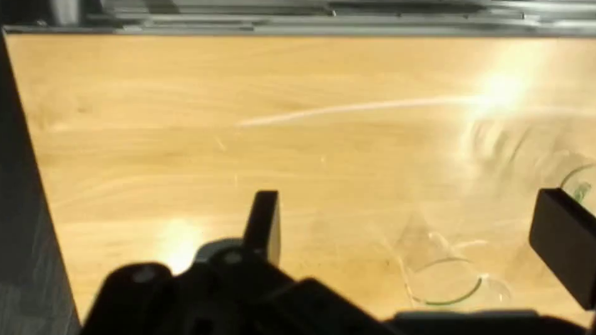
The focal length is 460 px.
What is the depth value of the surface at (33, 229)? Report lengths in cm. 148.0 cm
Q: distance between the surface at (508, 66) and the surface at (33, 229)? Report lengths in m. 1.496 m
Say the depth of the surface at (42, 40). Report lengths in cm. 36.3 cm
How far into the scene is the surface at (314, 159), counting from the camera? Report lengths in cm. 41.7 cm
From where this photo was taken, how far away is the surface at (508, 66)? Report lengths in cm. 40.1 cm
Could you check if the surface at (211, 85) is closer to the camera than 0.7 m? yes
